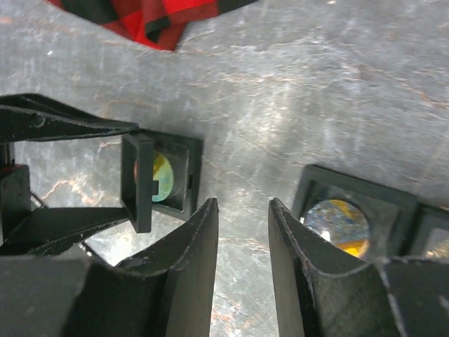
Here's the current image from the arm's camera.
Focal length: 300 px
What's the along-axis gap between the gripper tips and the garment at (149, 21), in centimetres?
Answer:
About 14.8 cm.
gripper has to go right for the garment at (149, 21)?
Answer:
no
